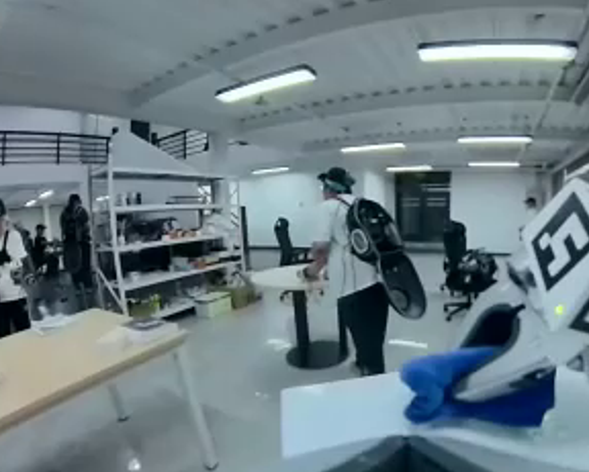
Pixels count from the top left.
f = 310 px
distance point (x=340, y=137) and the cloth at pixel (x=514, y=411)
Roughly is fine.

~18 ft

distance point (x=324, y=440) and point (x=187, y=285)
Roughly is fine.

~15 ft

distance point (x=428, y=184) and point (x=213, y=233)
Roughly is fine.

~11 ft

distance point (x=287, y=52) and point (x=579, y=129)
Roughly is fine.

~14 ft

